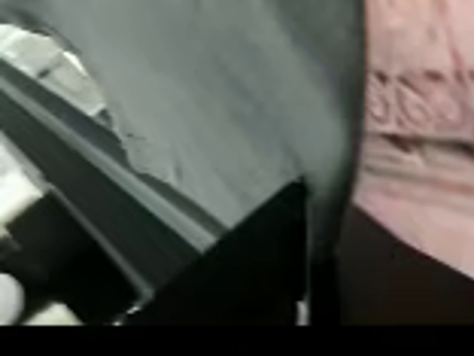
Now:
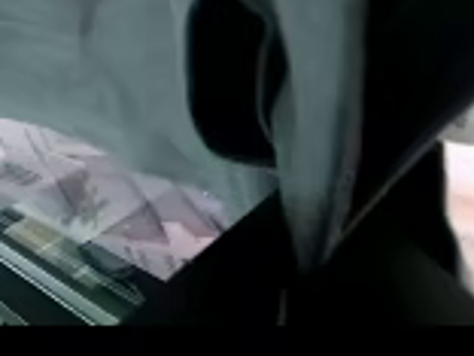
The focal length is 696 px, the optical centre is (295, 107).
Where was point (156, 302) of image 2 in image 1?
on the gripper
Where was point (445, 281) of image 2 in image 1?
on the gripper
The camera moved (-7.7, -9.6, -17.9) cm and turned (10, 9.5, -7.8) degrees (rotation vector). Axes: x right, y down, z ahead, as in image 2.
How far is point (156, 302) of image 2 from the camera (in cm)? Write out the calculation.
Match in image 1: it moves with the camera, so can't triangulate
Depth by eye ≈ 10.6 cm
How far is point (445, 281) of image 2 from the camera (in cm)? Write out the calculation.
Match in image 1: it moves with the camera, so can't triangulate
Depth by eye ≈ 11.3 cm
